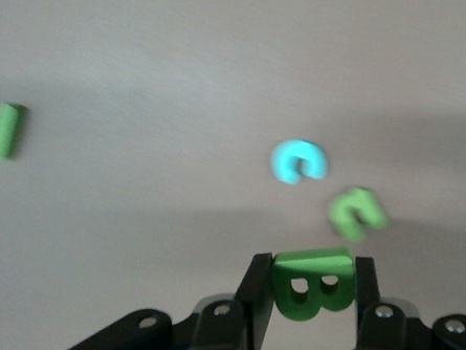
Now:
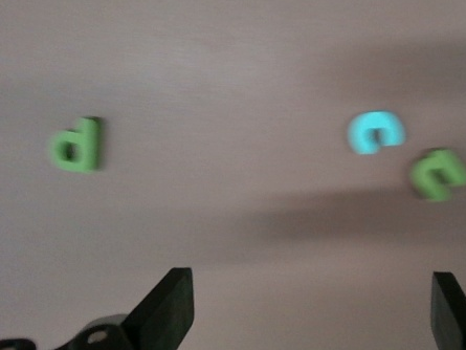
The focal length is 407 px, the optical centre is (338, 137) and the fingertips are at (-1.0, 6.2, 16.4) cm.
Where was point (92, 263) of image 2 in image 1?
out of view
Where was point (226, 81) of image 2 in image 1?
[160, 89]
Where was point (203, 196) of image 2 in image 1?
[115, 199]
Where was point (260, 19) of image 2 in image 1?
[205, 35]
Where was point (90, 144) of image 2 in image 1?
[7, 131]
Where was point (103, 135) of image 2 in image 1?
[22, 125]
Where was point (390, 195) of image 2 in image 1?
[306, 227]
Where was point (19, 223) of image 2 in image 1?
out of view
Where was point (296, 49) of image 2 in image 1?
[236, 69]
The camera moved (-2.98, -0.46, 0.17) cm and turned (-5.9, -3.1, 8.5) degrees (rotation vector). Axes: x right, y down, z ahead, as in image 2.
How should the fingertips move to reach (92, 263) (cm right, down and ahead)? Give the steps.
In image 1: out of view, so can't triangulate
Depth by eye ~ 24.8 cm
Right of the camera ~ -15.1 cm
Down from the camera ~ 7.8 cm
From the fingertips = (right, down, depth) - fingertips = (-15.1, 7.8, 24.8) - (-1.0, 6.2, 16.4) = (-14.1, 1.6, 8.4) cm
Between the fingers? no
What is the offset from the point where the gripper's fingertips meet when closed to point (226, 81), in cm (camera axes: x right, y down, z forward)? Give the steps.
In image 1: (160, 89)
Lens distortion: small
Without the rotation = (160, 89) rotated by (5.9, 3.1, -8.5) degrees = (175, 73)
Parallax in x = 175 - 226 = -51 px
Pixels from centre = 175 - 338 = -163 px
Depth = (focal length * move right - pixels from centre * move ahead) / parallax = (407 * (-2.98) - (-163) * 0.17) / (-51) = (-1212.86 - (-27.71)) / (-51) = -1185.15 / (-51) = 23.2 cm
Right of the camera = (x - centre x) * depth / focal length = (226 - 338) * 23.2 / 407 = -6.4 cm
Down from the camera = (y - centre y) * depth / focal length = (81 - 137) * 23.2 / 407 = -3.2 cm
From the fingertips = (right, down, depth) - fingertips = (-6.4, -3.2, 23.2) - (-1.0, 6.2, 16.4) = (-5.4, -9.4, 6.8) cm
Between the fingers? no
